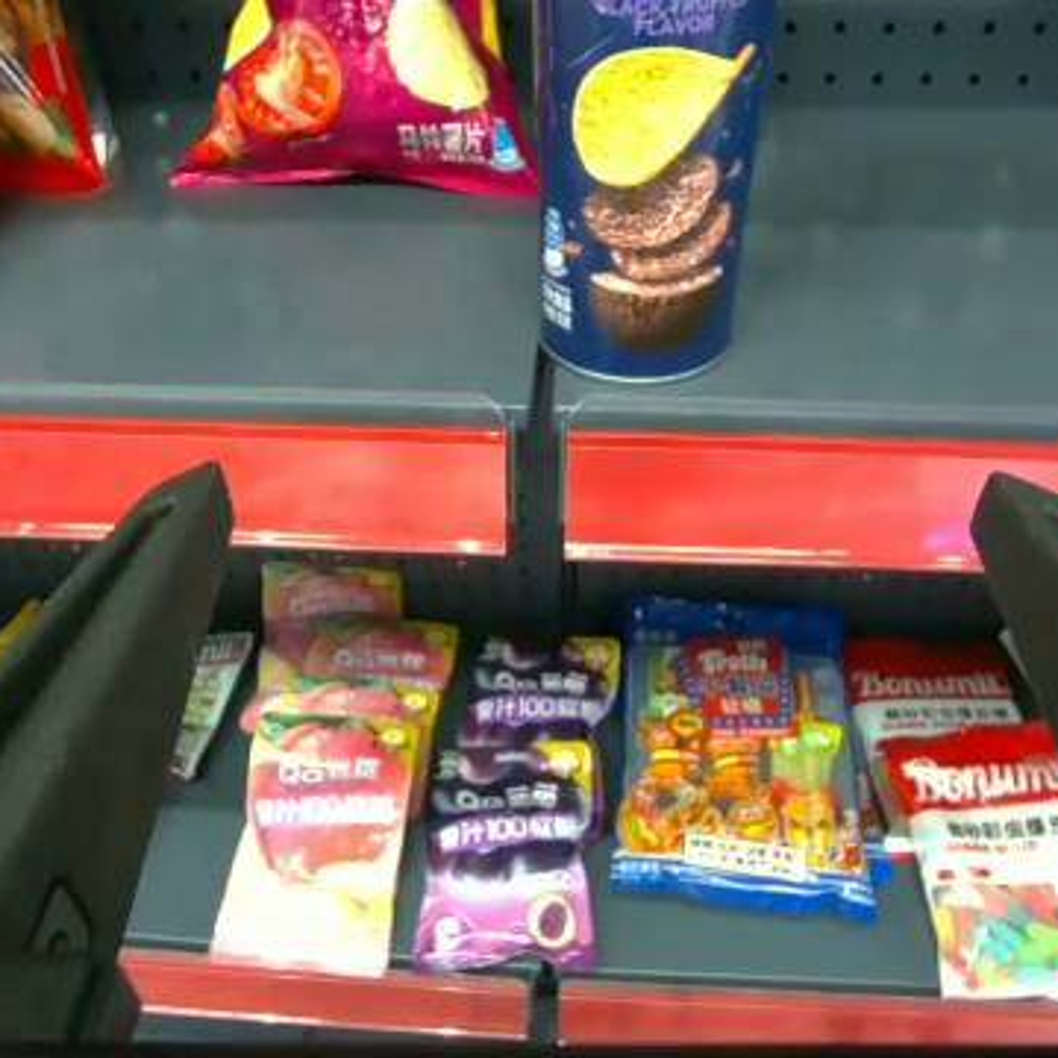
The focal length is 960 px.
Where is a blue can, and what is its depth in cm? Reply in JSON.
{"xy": [650, 63], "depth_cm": 24.5}
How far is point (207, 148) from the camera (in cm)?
43.3
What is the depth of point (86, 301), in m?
0.356
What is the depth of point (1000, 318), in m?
0.329
